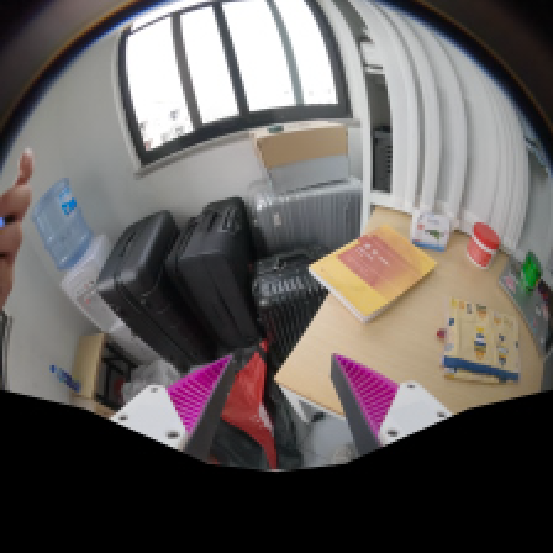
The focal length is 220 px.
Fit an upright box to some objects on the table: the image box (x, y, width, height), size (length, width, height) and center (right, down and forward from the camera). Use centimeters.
1. yellow book: [309, 225, 128, 98], [23.8, 16.2, 3.0], [20.0, -1.7, 39.8] cm

